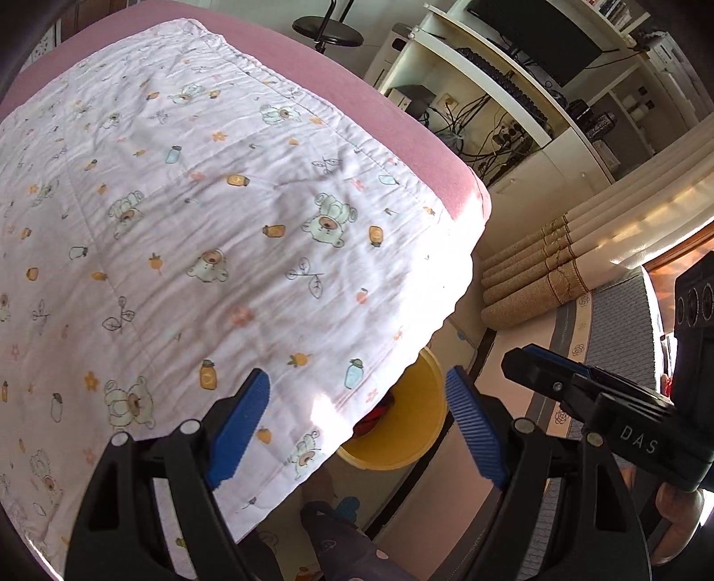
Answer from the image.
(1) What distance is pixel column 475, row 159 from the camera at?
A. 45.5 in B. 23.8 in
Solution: A. 45.5 in
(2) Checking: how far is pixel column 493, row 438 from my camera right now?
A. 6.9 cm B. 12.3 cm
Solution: A. 6.9 cm
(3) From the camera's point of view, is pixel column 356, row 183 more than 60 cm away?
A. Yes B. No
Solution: B. No
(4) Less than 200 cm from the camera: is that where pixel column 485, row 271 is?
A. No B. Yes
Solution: B. Yes
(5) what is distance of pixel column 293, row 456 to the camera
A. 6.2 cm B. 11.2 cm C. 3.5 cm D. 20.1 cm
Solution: D. 20.1 cm
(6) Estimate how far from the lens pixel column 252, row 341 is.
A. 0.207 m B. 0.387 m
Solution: A. 0.207 m
